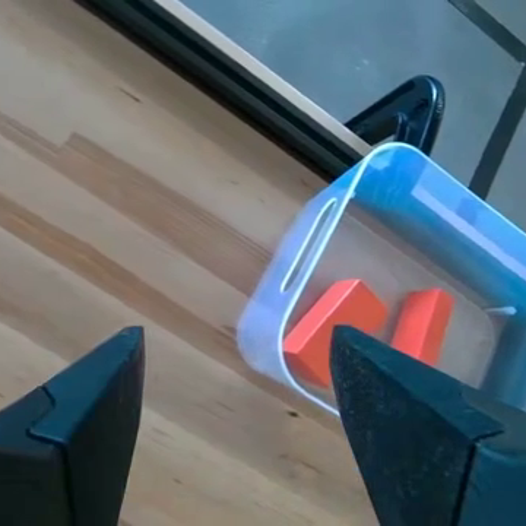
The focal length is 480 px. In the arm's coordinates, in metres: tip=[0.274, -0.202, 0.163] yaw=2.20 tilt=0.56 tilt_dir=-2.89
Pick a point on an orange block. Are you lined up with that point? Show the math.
Orange block: at (420, 329)
Where the gripper would land: (148, 341)
Gap right in the image ≈ 0.170 m
Gap up in the image ≈ 0.007 m
Image right, in the arm's axes = (cos(yaw), sin(yaw)) = (cos(2.20), sin(2.20)) = (-0.589, 0.808)
Image up, in the arm's axes = (-sin(yaw), cos(yaw)) = (-0.808, -0.589)
Move = gap right × image right + gap up × image up = 0.170 × (-0.589, 0.808) + 0.007 × (-0.808, -0.589) = (-0.106, 0.133) m
Goal = tip + move = (0.274, -0.202) + (-0.106, 0.133) = (0.168, -0.069) m
Length of the move = √((-0.106)² + 0.133²) = 0.170 m
Lined up (within 0.02 m)? 0.170 ≥ 0.02, so no
